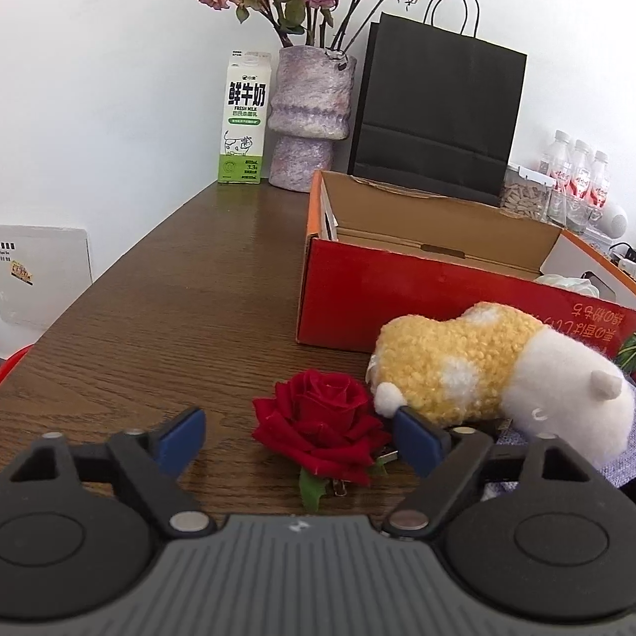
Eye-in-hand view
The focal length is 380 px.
From which side should air be blown at the black paper bag located at column 438, row 93 to move it away from the photo's middle, left or right? Format: JSON
Answer: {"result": "left"}
Which side edge of the image, left or right, would the cardboard box located at column 424, row 233 reach if pushed sideways along the longest route out? Format: JSON
Answer: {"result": "left"}
Would someone who claims the cardboard box located at column 424, row 233 lies right of the image centre be mistaken? Format: JSON
Answer: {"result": "no"}
